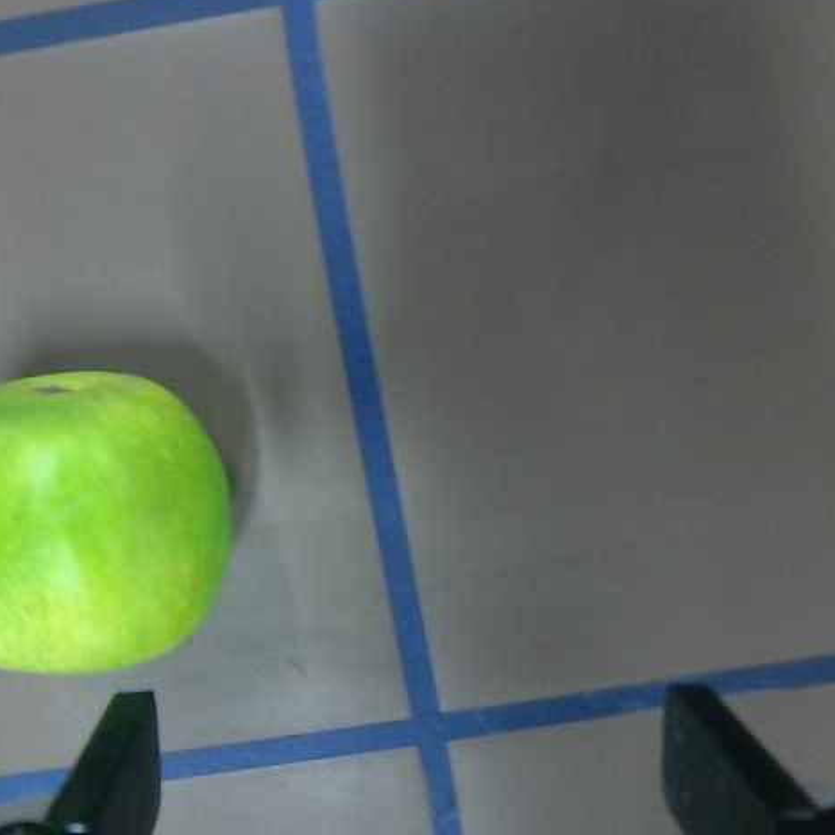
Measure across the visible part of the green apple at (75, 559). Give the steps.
Physical span ≈ 8.0 cm
Endpoints: (55, 374), (88, 672)
Span in the image = sqrt((88 - 55)^2 + (672 - 374)^2) = 300 px
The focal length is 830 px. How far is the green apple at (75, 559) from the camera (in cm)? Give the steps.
Depth = focal length * physical span / span in the image = 830 * 8.0 / 300 = 22.1 cm
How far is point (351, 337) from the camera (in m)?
0.259
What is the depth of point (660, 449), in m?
0.264
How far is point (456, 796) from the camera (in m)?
0.281
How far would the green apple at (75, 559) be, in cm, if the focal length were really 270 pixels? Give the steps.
Depth = focal length * physical span / span in the image = 270 * 8.0 / 300 = 7.2 cm
